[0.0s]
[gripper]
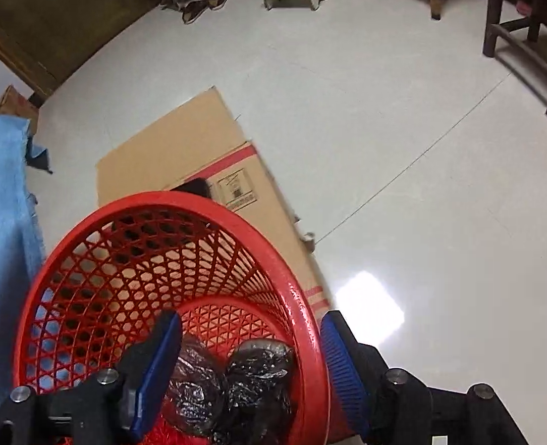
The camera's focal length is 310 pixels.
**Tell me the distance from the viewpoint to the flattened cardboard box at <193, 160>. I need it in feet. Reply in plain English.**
I'd say 1.2 feet.

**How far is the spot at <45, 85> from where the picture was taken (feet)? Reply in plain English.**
The camera is 6.0 feet from the spot at <45, 85>.

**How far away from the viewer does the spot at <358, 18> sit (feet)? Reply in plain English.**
The camera is 3.6 feet from the spot at <358, 18>.

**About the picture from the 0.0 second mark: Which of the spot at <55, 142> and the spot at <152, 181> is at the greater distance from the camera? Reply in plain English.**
I think the spot at <55, 142>.

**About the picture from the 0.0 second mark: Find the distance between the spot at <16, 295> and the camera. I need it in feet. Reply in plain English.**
0.7 feet from the camera.

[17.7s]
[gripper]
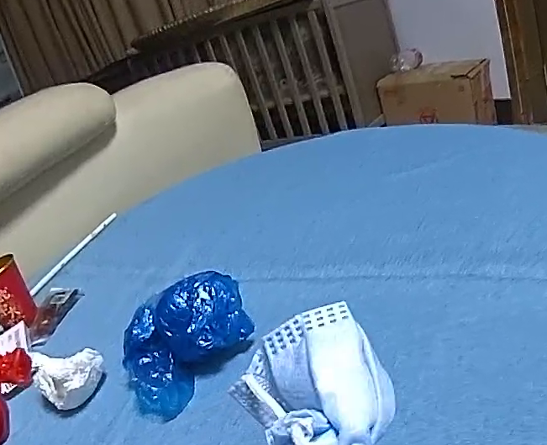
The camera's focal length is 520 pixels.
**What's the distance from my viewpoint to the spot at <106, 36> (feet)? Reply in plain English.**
It's roughly 11.3 feet from the lens.

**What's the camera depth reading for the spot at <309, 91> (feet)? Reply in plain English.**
That's 7.4 feet.

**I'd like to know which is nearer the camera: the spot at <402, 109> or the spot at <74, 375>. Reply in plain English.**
The spot at <74, 375>, I think.

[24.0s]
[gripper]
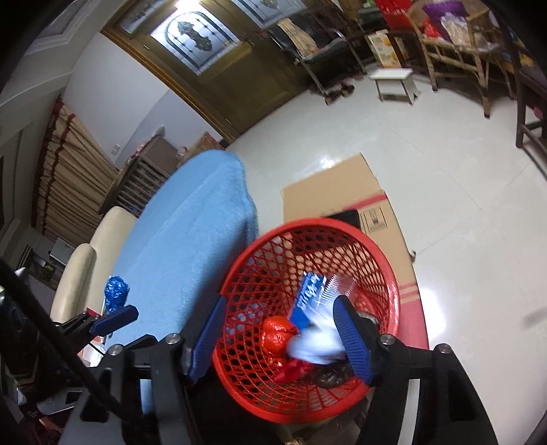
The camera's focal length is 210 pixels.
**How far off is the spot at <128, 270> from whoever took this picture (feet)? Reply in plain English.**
That's 1.8 feet.

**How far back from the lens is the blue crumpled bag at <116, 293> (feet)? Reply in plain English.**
1.4 feet.

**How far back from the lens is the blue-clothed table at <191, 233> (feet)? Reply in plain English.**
Its depth is about 1.1 feet.

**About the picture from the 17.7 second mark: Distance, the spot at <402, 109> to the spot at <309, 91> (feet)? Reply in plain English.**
Best guess: 1.4 feet.

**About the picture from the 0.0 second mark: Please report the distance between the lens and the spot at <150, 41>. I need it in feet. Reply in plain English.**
5.3 feet.

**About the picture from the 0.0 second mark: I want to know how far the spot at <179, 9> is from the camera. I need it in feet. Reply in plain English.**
Estimated at 5.6 feet.

